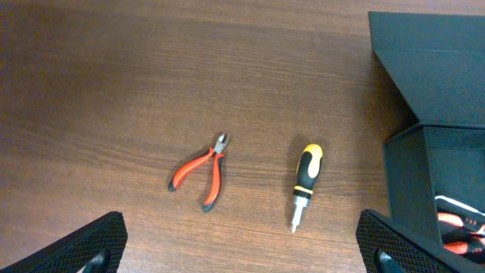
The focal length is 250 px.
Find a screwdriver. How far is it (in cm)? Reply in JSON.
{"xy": [308, 167], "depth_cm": 32.4}
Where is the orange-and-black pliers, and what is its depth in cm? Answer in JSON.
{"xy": [214, 151], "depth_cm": 35.2}
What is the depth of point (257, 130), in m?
0.37
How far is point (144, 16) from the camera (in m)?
0.44
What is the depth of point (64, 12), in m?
0.44
